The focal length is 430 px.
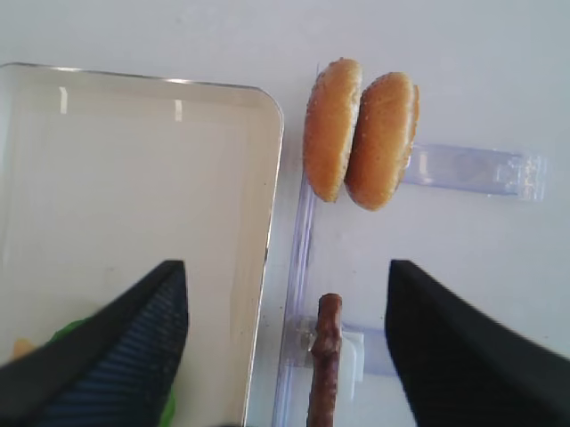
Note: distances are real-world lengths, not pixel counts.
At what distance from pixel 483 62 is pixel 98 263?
34.9 centimetres

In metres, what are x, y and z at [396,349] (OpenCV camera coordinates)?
(0.028, 0.039, 0.113)

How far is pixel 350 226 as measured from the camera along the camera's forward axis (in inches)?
13.63

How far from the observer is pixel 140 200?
36.2cm

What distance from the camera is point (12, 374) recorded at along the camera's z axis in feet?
0.216

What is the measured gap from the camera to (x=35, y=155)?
0.372 meters

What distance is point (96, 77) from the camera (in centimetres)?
36.2

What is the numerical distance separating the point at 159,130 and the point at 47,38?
5.12 inches

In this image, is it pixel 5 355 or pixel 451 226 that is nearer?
pixel 451 226

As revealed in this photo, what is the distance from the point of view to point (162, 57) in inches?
14.51

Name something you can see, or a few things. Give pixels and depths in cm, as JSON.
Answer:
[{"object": "racked patty", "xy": [325, 365], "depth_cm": 25.1}]

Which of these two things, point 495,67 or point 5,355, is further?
point 5,355

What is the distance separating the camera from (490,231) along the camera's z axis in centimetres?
33.5

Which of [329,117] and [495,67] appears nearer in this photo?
[329,117]

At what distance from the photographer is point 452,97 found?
34.3cm

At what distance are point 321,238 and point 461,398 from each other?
273 mm

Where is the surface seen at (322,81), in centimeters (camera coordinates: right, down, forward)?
(2.1, -7.2, 26.5)

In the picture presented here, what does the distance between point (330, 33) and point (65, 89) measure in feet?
0.749
